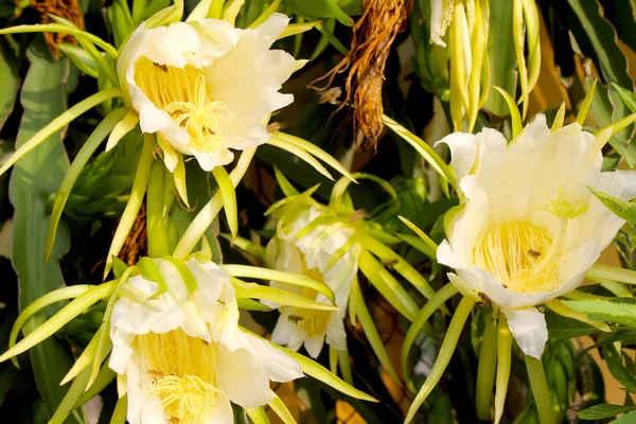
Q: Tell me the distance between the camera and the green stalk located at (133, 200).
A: 100.0 centimeters
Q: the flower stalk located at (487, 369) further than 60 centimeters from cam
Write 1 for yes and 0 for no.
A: 1
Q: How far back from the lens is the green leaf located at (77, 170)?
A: 97.8 centimeters
